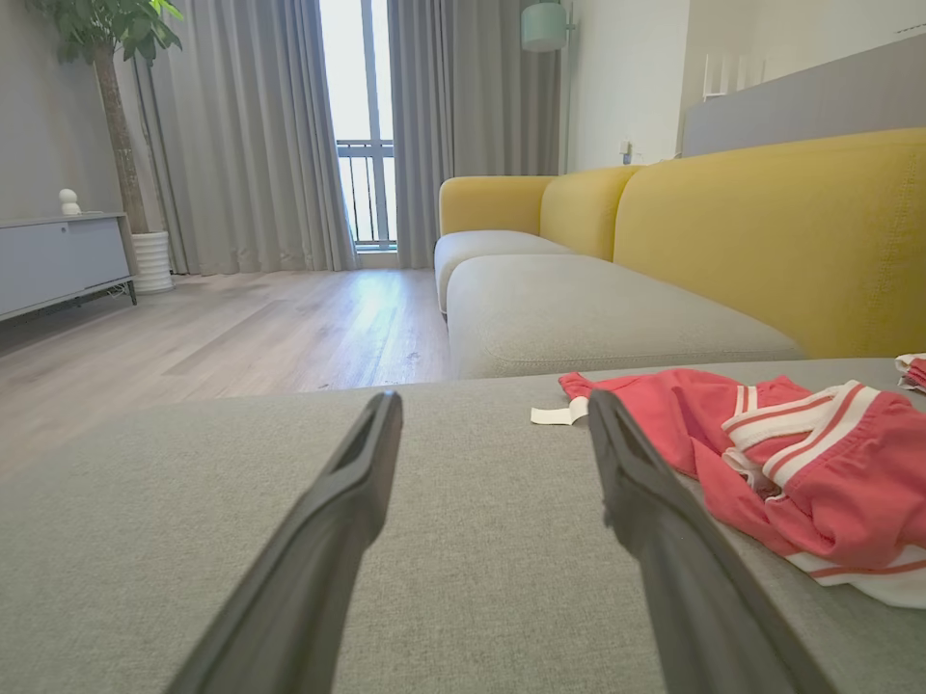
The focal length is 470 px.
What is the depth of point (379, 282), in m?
3.21
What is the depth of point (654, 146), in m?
2.06
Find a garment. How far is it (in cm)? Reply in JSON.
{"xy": [829, 471], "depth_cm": 22.8}
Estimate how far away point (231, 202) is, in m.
3.52
